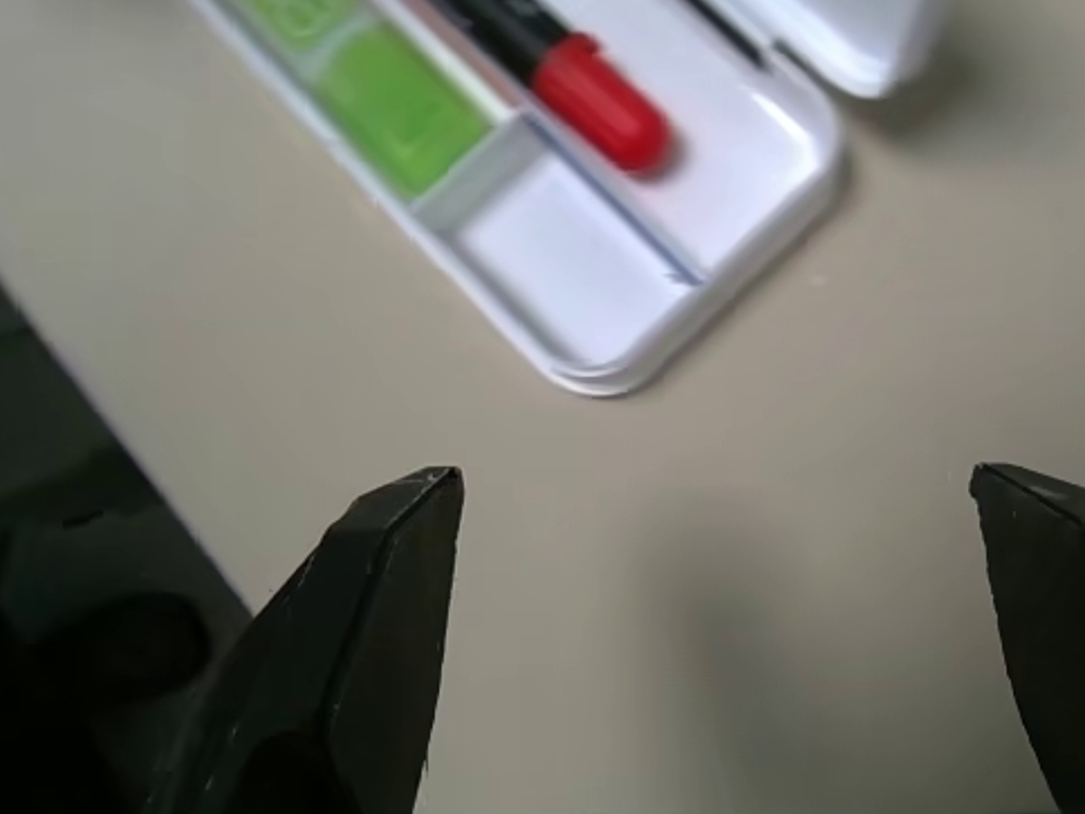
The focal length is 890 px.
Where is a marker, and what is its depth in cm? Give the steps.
Position in the image: (552, 57)
Edges: (488, 52), (534, 0)
Apparent size = √((534 - 488)² + (52 - 0)²) = 69 px
Actual size ≈ 1.6 cm
Depth = focal length · actual size / apparent size = 890 · 1.6 / 69 = 20.6 cm
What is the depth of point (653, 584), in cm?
19.3
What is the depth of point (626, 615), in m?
0.193
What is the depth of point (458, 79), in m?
0.212
